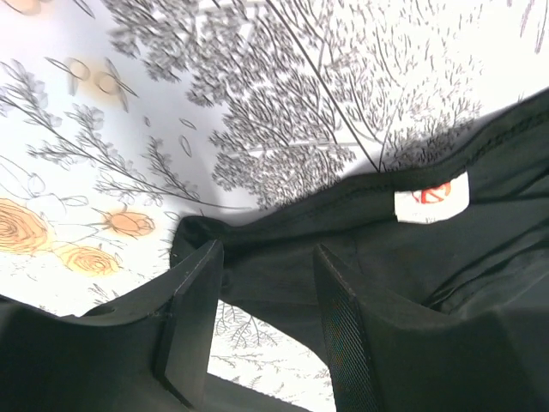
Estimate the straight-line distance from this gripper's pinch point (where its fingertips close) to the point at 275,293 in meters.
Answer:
0.057

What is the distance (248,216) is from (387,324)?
10.3 cm

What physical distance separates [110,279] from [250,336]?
0.369 feet

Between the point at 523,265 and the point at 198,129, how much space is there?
204mm

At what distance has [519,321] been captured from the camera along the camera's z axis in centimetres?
3.3

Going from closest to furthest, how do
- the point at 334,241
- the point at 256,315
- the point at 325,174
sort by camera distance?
the point at 325,174
the point at 334,241
the point at 256,315

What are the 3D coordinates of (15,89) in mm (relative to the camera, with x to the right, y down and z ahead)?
(-82, -39, 107)

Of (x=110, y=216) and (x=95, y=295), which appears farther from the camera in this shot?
(x=95, y=295)

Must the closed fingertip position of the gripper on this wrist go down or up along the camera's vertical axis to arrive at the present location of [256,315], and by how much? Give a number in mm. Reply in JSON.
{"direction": "down", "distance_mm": 51}

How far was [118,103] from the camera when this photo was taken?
113mm

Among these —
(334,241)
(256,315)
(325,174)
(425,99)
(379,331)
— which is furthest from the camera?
(256,315)

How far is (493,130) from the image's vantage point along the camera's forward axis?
131mm

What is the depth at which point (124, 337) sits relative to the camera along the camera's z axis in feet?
0.171

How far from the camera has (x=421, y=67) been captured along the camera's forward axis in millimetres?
113

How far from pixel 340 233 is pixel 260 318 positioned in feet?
0.303

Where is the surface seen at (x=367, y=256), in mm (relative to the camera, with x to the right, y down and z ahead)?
(52, 25, 175)

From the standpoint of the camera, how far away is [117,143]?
0.124 meters

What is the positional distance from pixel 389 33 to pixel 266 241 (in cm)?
10.3

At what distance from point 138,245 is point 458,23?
0.158m

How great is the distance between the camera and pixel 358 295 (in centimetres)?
8.6

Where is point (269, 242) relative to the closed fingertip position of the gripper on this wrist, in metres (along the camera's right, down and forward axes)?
(0.002, -0.001, 0.019)

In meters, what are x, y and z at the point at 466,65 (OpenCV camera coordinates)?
(0.068, -0.049, 0.113)

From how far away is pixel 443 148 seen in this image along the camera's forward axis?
13.8 cm

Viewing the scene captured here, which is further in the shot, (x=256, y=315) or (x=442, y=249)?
(x=256, y=315)

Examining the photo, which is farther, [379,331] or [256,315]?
[256,315]

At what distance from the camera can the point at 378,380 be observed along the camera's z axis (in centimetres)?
6.2

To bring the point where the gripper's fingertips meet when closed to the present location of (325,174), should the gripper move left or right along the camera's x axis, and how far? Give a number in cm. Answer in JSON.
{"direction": "right", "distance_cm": 2.6}
